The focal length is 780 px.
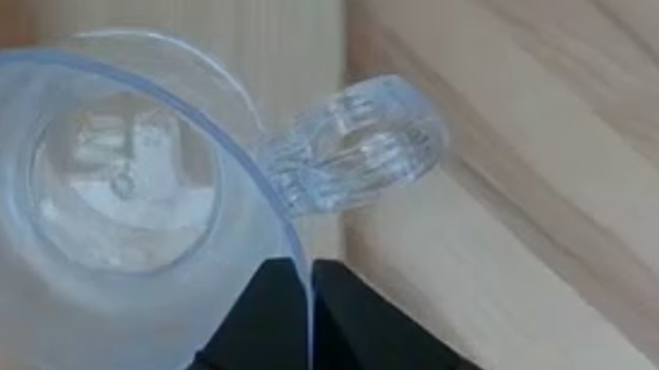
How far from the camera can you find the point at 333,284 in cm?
9.6

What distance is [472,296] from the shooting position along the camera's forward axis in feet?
0.91

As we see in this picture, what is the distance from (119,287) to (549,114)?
0.16 metres

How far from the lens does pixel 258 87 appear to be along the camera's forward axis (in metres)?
0.23

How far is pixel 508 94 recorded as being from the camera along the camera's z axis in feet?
0.86

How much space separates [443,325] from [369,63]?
0.10 meters

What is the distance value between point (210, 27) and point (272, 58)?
21 millimetres

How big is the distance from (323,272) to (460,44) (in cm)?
17.8

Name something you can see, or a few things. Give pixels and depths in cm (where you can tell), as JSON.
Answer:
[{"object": "handle", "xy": [361, 142], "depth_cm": 14.0}, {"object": "clear glass mug", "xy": [73, 210]}]

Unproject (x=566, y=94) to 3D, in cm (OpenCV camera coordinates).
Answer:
(7.5, -2.9, 26.2)

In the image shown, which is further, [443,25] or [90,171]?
[443,25]

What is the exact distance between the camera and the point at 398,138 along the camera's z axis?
14.1 centimetres

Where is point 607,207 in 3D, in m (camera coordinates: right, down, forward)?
(0.089, 0.007, 0.267)

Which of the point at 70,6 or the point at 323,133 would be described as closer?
the point at 323,133

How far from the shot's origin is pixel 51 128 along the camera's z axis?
0.496 ft

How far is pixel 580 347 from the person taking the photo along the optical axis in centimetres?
27.7

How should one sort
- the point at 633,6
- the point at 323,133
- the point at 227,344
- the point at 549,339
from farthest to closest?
the point at 549,339 > the point at 633,6 > the point at 323,133 > the point at 227,344

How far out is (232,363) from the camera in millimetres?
74
